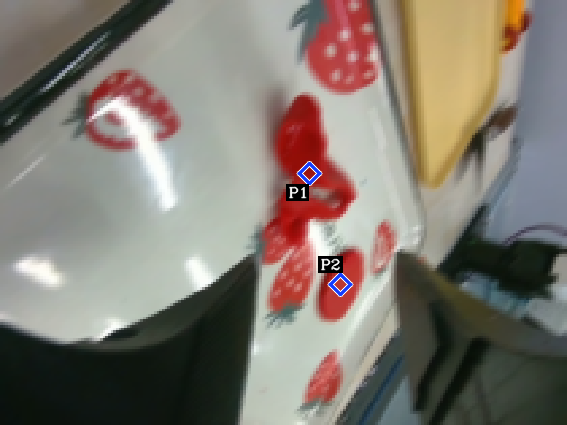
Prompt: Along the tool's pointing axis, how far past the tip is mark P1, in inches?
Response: 3.1 inches

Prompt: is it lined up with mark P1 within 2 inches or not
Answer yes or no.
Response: yes

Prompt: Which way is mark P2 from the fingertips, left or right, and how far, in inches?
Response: right by 0.3 inches

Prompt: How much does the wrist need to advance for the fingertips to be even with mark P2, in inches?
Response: 3.2 inches

